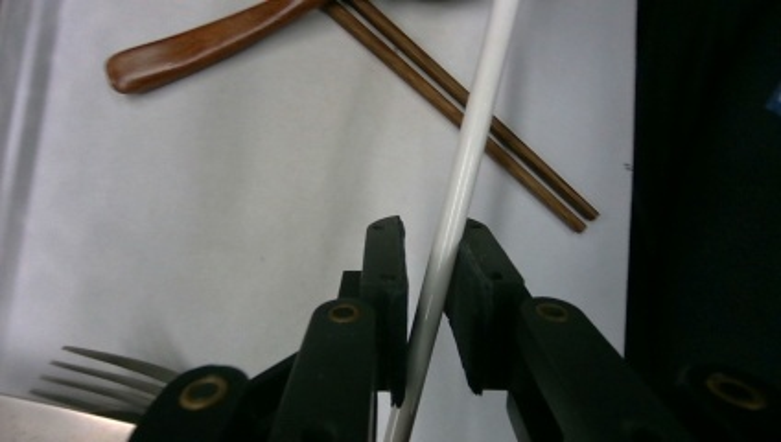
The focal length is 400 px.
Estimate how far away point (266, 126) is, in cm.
16.1
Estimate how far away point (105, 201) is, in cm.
15.8
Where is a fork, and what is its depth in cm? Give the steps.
Position in the image: (137, 391)
Edge pixels: (96, 412), (111, 353)
Apparent span = sqrt((111 - 96)^2 + (412 - 353)^2) = 61 px
Real span ≈ 2.1 cm
Depth = focal length * real span / apparent span = 400 * 2.1 / 61 = 13.8 cm
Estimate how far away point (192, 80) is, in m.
0.163
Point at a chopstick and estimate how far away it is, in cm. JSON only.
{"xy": [503, 157], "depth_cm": 15.6}
